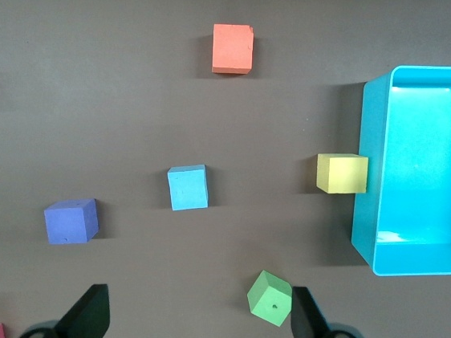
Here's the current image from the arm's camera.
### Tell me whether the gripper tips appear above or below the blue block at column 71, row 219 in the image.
below

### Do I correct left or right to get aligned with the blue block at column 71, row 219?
left

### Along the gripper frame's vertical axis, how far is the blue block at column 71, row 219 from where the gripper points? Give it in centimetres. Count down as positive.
4.2

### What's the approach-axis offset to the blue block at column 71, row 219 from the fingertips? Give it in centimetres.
33.2

